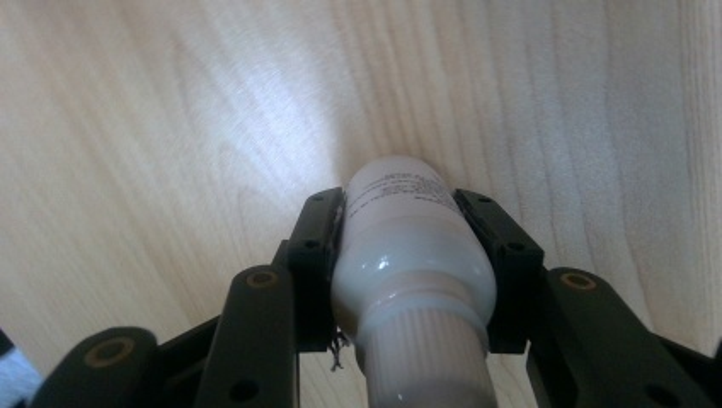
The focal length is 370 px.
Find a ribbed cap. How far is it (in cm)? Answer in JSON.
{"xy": [428, 371], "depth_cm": 5.3}
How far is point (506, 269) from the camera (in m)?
0.073
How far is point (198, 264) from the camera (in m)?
0.134
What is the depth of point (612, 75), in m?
0.102
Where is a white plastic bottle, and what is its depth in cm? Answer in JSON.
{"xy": [412, 286], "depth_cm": 6.3}
